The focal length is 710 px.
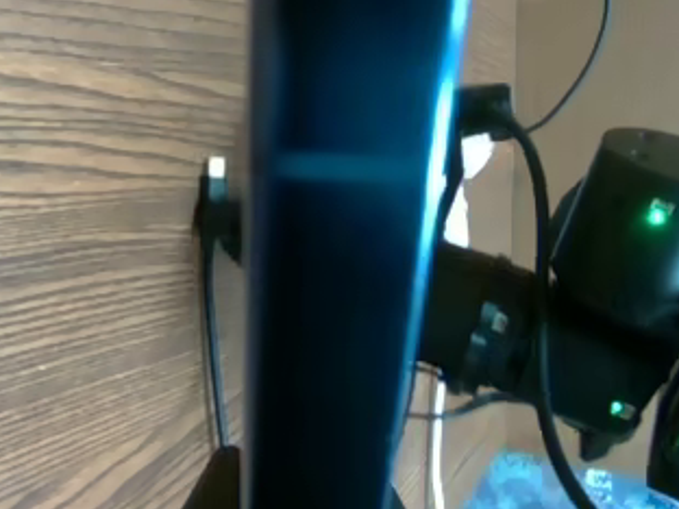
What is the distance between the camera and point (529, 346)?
0.30 meters

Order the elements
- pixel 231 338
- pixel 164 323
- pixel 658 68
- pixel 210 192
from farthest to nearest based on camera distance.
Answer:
pixel 658 68 → pixel 231 338 → pixel 210 192 → pixel 164 323

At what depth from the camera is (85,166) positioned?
274mm

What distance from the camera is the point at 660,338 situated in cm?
28.9

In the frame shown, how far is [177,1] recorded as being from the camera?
31.7 cm

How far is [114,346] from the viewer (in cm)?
29.6

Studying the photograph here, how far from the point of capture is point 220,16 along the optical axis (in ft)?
1.14

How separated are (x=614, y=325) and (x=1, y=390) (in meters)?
0.23

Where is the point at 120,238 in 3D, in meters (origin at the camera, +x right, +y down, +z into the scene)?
(-0.094, -0.007, 0.296)

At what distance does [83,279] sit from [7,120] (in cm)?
7.1

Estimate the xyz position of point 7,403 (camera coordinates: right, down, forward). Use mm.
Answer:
(-121, 55, 247)

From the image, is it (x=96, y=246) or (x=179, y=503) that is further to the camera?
(x=179, y=503)

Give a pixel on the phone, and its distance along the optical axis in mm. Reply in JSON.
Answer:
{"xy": [353, 231], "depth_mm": 45}

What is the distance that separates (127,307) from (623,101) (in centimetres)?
76.7

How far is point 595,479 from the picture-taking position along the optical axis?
99.5 cm

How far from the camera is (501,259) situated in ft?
1.05

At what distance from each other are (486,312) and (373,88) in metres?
0.27

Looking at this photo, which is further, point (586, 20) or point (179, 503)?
point (586, 20)
